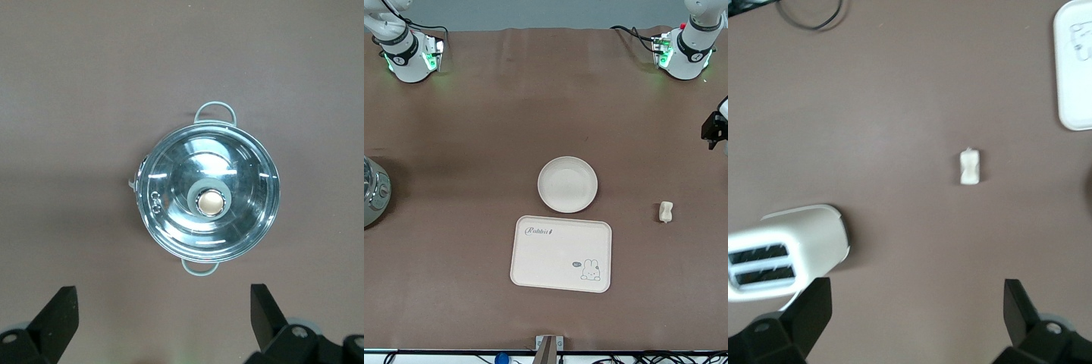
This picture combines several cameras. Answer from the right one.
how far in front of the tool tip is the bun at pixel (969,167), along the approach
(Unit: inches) 15.4 inches
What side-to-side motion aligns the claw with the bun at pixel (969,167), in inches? right: 2.8 inches
